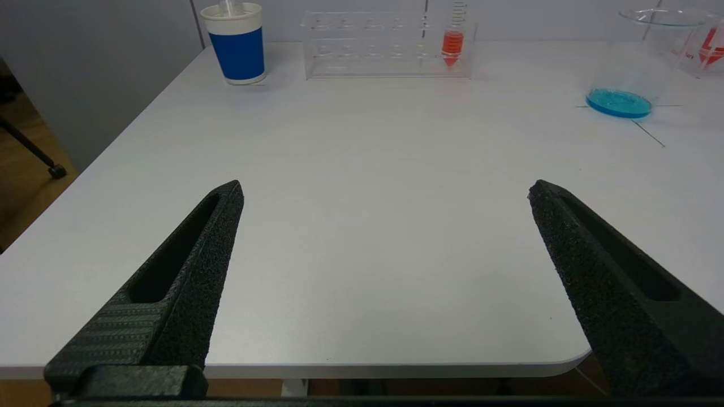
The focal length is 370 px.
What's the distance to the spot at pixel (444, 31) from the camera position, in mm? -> Looks like 512 millimeters.
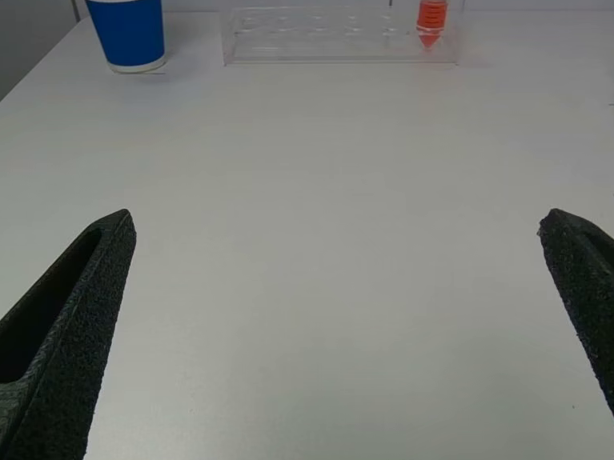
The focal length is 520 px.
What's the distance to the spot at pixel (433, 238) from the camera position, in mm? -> Looks like 320 millimeters.
